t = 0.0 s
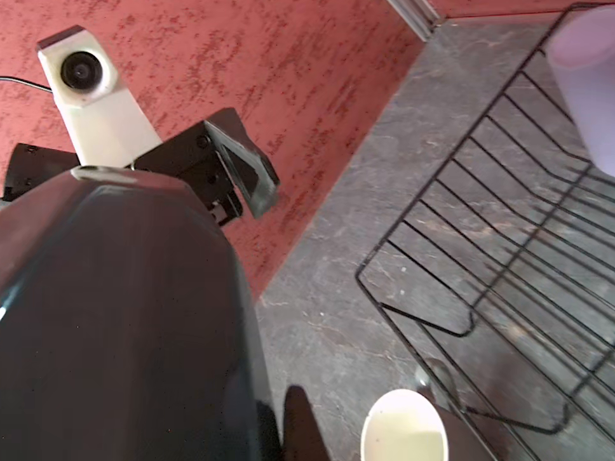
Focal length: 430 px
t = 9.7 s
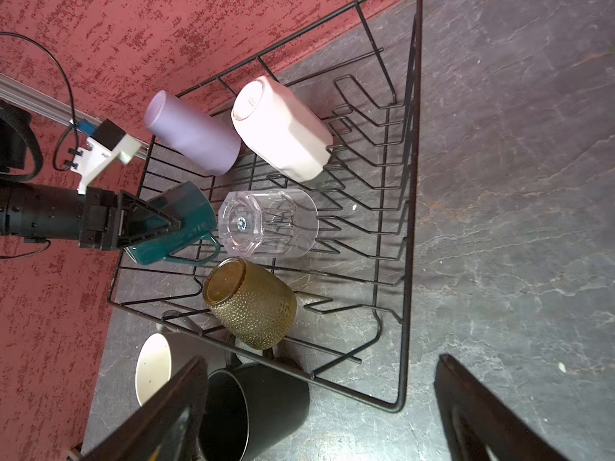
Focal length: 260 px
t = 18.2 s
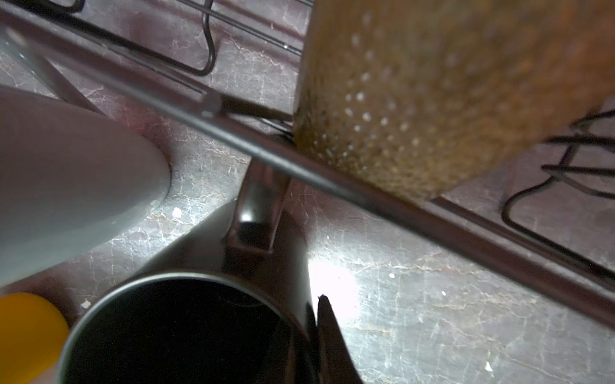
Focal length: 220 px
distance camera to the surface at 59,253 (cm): 9.8
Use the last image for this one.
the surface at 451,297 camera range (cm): 15.6
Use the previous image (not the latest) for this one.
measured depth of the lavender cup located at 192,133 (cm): 40.7
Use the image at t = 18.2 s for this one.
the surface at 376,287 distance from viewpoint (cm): 16.0
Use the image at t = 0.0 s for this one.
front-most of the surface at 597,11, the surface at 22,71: surface at 597,11
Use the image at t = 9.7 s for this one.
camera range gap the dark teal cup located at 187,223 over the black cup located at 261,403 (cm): 11.5
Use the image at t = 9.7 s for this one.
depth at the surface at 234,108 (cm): 28.8
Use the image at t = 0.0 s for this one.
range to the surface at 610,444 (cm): 38.0
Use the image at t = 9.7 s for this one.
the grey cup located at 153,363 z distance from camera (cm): 36.3
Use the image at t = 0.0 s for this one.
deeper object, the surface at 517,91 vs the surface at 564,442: surface at 517,91
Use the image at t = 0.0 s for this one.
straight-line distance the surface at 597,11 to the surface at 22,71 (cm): 67.8
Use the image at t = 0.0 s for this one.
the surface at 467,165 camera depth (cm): 58.7
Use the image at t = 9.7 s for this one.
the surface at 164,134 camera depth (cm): 39.6
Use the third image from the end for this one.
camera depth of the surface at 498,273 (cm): 49.8
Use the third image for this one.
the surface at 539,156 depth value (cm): 14.1
